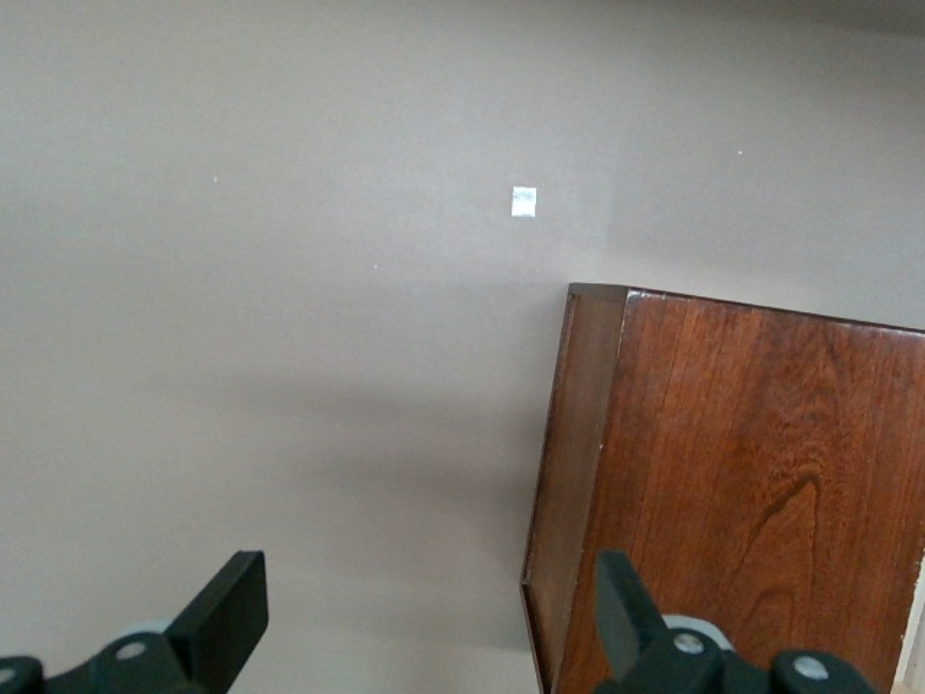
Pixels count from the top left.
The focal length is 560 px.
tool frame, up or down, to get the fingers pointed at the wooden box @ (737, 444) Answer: Down
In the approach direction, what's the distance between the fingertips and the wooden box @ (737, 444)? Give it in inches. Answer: 9.1 inches
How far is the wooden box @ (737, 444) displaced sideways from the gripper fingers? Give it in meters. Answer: Right 0.202 meters
